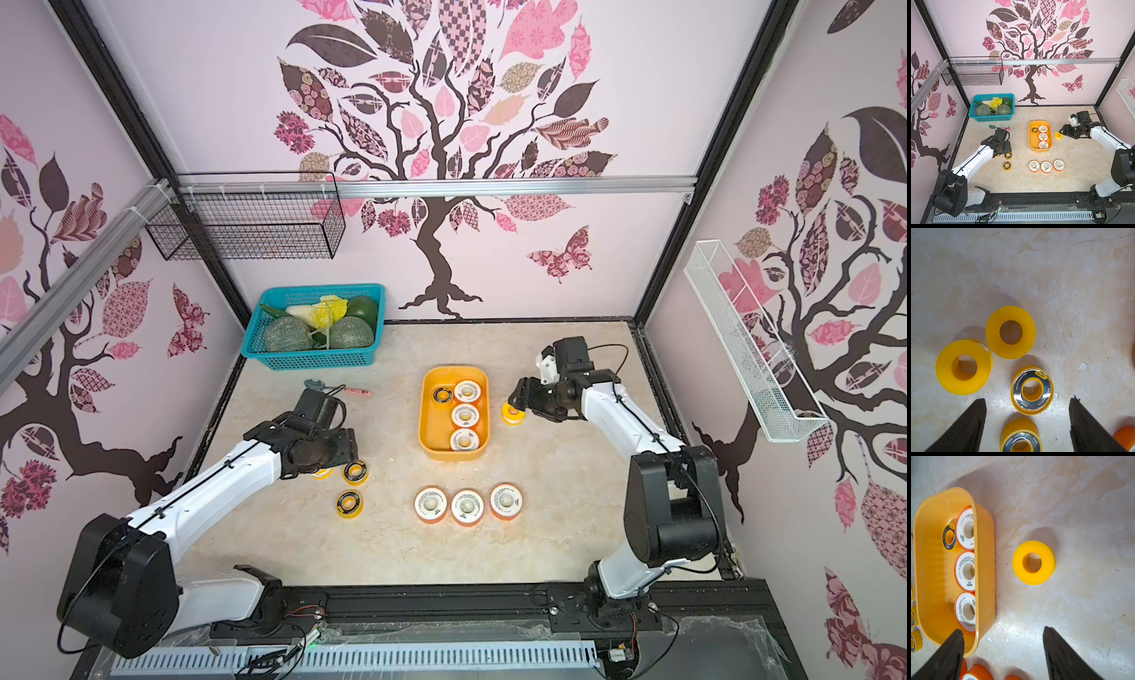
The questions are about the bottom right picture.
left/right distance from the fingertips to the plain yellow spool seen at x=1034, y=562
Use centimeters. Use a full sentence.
Relative to the jaws, the side-to-side position of the plain yellow spool seen at x=1034, y=562 is 4.6 cm right.

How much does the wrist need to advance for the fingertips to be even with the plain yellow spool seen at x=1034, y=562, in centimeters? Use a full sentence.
For the fingertips to be even with the plain yellow spool seen at x=1034, y=562, the arm must advance 11.7 cm.

